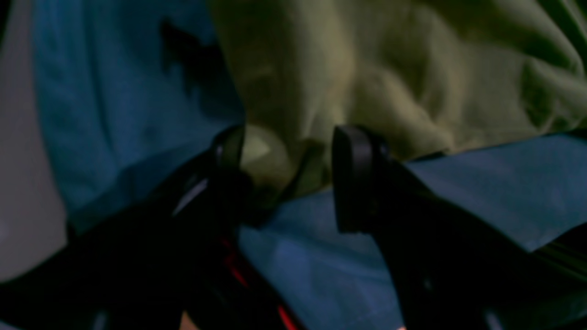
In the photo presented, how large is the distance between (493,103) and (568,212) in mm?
98

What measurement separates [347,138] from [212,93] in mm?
65

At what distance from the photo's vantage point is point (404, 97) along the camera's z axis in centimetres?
12.5

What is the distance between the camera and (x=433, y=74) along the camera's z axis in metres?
0.126

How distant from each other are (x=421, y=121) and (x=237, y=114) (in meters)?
0.092

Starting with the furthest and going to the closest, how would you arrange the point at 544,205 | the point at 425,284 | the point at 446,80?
the point at 544,205, the point at 446,80, the point at 425,284

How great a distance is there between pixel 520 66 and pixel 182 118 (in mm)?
181

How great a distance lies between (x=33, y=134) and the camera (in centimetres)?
9.9

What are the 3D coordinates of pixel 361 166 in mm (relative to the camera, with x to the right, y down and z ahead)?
(21, 0, 82)

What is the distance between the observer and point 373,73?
12.1 cm

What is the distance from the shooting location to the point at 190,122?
0.112 metres

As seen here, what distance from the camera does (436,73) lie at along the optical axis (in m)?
0.126

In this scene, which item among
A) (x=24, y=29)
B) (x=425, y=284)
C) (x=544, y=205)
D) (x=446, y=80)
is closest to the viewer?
(x=425, y=284)

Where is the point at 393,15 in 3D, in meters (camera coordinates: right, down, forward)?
(0.045, -0.072, 0.116)

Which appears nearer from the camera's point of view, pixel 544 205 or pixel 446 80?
pixel 446 80

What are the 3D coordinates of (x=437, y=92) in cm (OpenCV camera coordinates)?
(7.2, -3.9, 12.8)

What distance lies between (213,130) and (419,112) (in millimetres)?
103

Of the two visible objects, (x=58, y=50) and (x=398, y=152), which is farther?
(x=398, y=152)

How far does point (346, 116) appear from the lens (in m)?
0.119

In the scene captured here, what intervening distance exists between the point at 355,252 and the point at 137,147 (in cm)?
11.1

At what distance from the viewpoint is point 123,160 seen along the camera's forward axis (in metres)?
0.104

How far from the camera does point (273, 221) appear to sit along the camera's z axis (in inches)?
4.68
